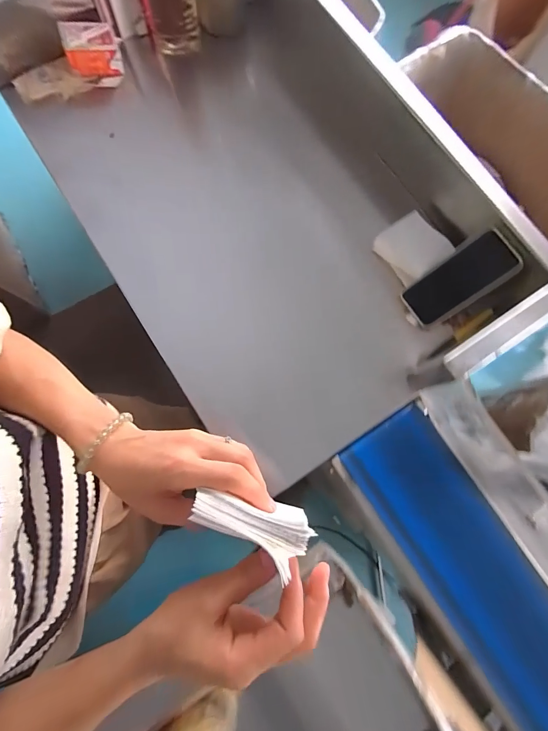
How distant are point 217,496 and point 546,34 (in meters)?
1.855

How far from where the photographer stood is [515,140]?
30.44 inches

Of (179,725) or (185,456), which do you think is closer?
(185,456)

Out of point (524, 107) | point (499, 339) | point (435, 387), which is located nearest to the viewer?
point (499, 339)

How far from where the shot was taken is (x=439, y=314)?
0.523 meters

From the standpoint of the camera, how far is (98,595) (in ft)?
1.563

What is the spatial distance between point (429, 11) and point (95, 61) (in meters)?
1.981

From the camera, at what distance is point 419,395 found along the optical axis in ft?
1.719

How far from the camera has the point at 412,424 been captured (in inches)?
20.13

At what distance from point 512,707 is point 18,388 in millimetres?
723

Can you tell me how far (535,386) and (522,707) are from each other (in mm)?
703

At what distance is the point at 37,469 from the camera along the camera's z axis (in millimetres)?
339

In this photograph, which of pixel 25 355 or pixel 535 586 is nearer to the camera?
pixel 25 355

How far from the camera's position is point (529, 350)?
1495 millimetres

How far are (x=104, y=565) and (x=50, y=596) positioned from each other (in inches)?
5.68

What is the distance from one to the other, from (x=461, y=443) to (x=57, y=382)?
1.640 feet

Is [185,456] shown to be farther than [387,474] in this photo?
No

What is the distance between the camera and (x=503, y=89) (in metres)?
0.726

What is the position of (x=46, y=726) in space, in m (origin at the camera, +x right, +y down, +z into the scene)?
(-0.166, 0.263, 0.245)

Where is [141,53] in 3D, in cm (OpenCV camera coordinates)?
(-25.6, -60.5, 65.1)

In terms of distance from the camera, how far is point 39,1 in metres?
0.572

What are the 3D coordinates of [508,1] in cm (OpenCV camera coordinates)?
(76.4, -118.5, 109.2)

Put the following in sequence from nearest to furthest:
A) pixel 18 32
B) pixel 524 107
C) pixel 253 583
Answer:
pixel 253 583 < pixel 18 32 < pixel 524 107
